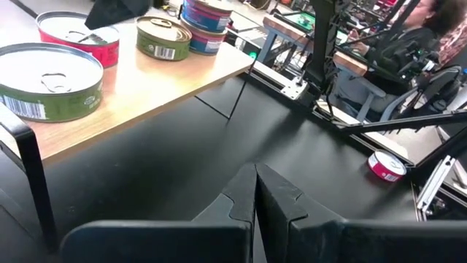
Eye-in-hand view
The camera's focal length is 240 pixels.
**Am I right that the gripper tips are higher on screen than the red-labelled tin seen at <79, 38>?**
No.

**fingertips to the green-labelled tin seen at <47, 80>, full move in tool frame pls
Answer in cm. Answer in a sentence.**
Move 17 centimetres to the left, 3 centimetres up and 10 centimetres forward.

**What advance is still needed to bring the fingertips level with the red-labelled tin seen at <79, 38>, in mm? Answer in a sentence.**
The red-labelled tin seen at <79, 38> lies ahead of the gripper tips, along the gripper axis, by 198 millimetres.

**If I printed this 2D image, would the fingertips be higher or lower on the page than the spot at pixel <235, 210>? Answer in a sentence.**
In the 2D image, the fingertips appear higher than the spot at pixel <235, 210>.

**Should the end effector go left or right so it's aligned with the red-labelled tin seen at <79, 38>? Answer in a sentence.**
Aligning the TCP with the red-labelled tin seen at <79, 38> requires a shift to the left.

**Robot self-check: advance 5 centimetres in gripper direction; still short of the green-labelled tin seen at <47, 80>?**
Yes.

